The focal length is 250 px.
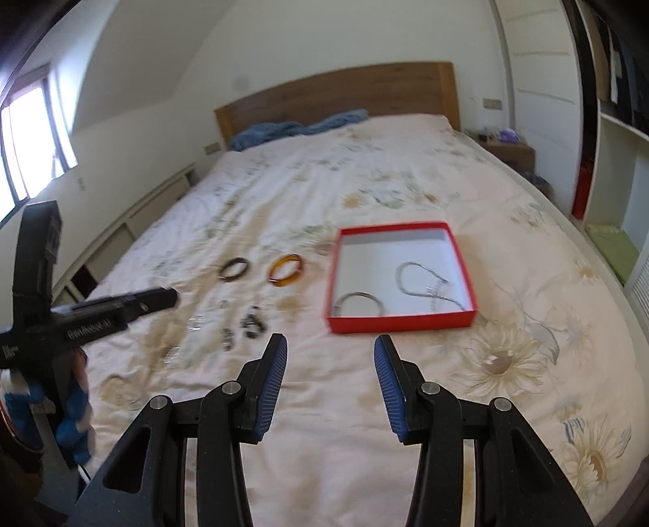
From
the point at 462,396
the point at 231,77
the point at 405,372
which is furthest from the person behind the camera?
the point at 231,77

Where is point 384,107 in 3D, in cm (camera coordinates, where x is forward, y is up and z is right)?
(145.8, 120.7, 38.2)

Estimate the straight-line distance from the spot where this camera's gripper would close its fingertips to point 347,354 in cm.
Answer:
20.4

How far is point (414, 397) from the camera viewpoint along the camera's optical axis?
7.1cm

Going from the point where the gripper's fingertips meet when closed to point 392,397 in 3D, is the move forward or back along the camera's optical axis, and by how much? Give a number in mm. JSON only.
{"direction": "back", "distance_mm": 52}

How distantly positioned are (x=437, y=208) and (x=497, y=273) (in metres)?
0.24

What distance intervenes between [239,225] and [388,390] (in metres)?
0.65

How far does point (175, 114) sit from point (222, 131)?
0.60 metres

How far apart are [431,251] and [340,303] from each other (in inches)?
7.60

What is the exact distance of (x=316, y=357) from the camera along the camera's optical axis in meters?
0.33

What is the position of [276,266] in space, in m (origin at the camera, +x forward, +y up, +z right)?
(0.495, 0.020, -0.109)

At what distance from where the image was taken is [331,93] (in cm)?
144.8

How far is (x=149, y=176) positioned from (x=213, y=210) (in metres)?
1.29

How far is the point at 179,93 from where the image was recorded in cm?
148.7

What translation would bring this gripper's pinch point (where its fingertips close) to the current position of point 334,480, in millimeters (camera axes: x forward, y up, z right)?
(66, -173, 3)

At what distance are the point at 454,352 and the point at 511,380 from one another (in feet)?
0.29

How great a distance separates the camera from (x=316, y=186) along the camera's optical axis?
788mm

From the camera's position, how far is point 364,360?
0.31 m

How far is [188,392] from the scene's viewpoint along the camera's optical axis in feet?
1.03

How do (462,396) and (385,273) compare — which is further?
(385,273)

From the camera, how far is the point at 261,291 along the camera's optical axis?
0.46 metres

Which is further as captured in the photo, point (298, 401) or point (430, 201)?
point (430, 201)

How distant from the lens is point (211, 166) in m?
2.01

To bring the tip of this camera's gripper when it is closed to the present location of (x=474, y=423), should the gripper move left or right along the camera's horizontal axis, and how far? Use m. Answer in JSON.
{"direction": "right", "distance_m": 0.044}

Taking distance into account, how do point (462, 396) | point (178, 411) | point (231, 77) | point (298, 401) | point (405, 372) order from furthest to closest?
point (231, 77)
point (298, 401)
point (462, 396)
point (405, 372)
point (178, 411)

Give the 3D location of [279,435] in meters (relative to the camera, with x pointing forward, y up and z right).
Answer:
(0.249, -0.188, -0.060)

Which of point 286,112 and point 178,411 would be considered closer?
point 178,411
